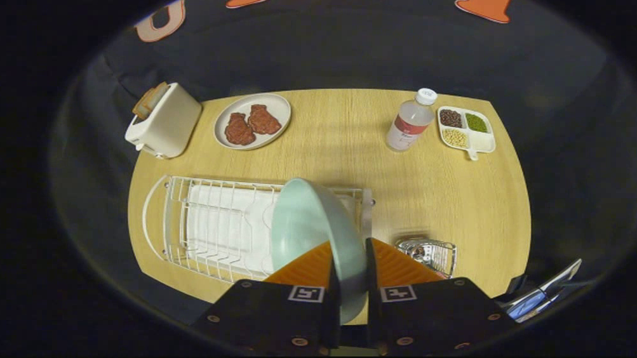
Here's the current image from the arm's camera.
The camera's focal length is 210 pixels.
The picture puts the surface at 261,72 at a depth of 45.7 cm.
The range from the camera to the surface at 183,153 is 47.7 cm.
Looking at the surface at 328,25 and the surface at 197,49, the camera sits closer to the surface at 328,25.
A straight line from the surface at 436,128 to the surface at 328,25 would be 36.3 cm long.
The surface at 301,170 appears at a camera distance of 42.7 cm.
The surface at 384,134 and the surface at 301,170 are 19.9 cm apart.
The surface at 261,72 and the surface at 183,153 sit about 32.0 cm from each other.
